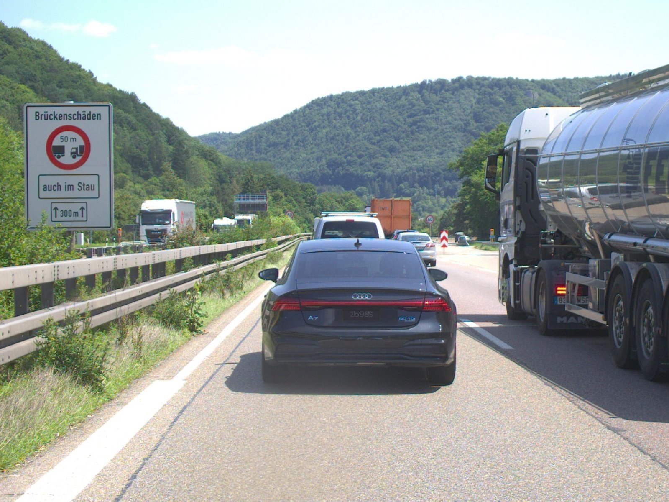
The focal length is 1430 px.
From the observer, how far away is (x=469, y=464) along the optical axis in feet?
30.8

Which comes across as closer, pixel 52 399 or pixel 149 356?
pixel 52 399

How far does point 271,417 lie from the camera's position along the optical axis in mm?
11501

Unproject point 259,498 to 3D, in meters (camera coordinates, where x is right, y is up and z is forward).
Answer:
(-0.42, -1.38, 8.05)

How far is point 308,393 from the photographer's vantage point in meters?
13.2

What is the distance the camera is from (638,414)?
1196cm

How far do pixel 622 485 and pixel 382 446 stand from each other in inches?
81.3

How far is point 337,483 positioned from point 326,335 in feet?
14.0

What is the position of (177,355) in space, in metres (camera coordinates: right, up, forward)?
(-1.85, -1.23, 16.97)

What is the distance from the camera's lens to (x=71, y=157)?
75.3 feet

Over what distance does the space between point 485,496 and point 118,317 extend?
349 inches

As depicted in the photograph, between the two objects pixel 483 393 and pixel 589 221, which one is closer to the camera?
pixel 483 393

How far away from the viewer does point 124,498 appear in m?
8.16

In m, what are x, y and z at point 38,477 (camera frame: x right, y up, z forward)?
(-1.81, -1.38, 8.80)

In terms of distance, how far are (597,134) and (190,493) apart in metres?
12.1

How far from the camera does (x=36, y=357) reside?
12037mm

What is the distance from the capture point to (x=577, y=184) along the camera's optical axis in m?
19.4

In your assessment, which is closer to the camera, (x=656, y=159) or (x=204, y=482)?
(x=204, y=482)

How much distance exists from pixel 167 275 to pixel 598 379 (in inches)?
442

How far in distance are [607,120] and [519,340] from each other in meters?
3.26

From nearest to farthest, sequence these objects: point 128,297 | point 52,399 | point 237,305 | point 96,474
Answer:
point 96,474, point 52,399, point 128,297, point 237,305

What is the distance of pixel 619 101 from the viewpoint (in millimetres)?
20358

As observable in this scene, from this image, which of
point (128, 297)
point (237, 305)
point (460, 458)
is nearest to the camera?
point (460, 458)
